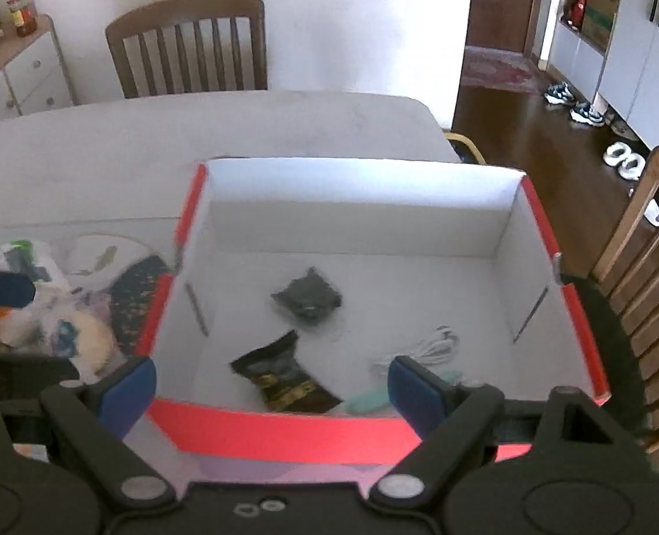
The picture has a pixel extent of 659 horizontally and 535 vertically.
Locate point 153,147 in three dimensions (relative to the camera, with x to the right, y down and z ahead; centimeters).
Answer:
(-23.7, -16.3, 52.6)

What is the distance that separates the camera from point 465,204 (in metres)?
0.34

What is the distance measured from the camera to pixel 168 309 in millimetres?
261

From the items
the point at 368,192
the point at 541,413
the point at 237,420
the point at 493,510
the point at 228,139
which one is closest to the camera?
the point at 493,510

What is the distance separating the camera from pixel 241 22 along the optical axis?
980 millimetres

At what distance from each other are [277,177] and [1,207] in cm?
43.0

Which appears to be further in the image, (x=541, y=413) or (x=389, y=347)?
(x=389, y=347)

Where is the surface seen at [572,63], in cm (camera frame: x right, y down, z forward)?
(149.1, -115.7, 200.7)

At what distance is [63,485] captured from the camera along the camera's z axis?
0.152 feet

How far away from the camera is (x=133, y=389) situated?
0.10 meters

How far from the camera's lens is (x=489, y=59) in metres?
2.25

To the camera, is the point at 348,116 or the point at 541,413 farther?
the point at 348,116

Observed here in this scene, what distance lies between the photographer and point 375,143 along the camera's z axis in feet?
1.75

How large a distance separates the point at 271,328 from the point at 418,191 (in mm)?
165

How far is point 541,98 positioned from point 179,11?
189.5cm

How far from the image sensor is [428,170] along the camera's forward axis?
0.32 m

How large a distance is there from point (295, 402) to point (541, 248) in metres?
0.21

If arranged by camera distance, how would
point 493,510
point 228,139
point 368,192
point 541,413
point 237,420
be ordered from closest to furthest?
point 493,510, point 541,413, point 237,420, point 368,192, point 228,139

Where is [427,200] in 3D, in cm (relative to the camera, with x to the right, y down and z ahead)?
(8.1, -5.4, 34.1)

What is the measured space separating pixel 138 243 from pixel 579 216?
1566 mm

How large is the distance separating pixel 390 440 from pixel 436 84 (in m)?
1.17

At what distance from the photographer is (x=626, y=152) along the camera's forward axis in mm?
1574
